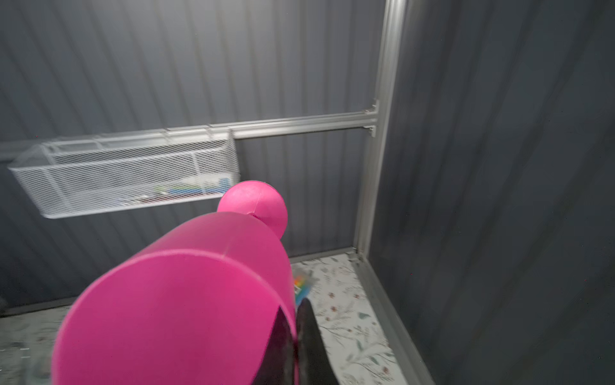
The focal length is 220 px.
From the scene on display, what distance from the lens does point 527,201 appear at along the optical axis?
0.899 ft

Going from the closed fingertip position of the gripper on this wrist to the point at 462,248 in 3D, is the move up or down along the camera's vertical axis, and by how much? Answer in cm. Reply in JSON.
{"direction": "down", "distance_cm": 5.0}

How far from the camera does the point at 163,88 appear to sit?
18.60 inches

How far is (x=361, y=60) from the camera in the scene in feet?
1.69

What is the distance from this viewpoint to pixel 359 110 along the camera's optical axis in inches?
22.58

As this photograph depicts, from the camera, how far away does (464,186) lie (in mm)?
359

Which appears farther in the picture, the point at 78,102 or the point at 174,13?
the point at 78,102

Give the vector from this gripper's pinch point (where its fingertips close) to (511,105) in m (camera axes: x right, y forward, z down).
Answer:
(0.280, 0.184, -0.150)

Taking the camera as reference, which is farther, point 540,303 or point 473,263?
point 473,263

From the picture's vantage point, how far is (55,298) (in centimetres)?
71.1

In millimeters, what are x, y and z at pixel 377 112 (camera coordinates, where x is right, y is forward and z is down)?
(211, 561, -183)

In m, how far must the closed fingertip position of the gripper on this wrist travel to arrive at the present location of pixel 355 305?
0.61

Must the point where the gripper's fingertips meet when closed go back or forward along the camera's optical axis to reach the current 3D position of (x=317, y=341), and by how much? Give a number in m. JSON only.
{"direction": "back", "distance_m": 0.024}

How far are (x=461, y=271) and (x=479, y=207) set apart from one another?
0.12 meters

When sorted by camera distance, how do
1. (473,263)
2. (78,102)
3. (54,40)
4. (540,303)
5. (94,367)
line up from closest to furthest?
(94,367), (540,303), (473,263), (54,40), (78,102)

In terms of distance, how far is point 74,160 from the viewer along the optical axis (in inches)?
19.07

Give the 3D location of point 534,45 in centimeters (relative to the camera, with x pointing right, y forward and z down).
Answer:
(27.5, 24.9, -15.3)

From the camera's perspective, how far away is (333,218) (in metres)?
0.74

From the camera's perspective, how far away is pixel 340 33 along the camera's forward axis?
479 mm

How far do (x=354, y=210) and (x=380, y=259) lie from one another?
169 millimetres

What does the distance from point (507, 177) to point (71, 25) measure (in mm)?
761

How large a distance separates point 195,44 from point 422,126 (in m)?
0.49

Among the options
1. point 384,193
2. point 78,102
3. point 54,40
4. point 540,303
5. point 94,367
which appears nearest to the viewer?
point 94,367

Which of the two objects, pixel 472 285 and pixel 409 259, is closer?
pixel 472 285

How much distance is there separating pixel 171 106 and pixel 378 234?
66.4 cm

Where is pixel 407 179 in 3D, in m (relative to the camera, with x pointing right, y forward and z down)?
(0.264, 0.511, -0.018)

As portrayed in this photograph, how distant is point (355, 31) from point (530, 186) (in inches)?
16.57
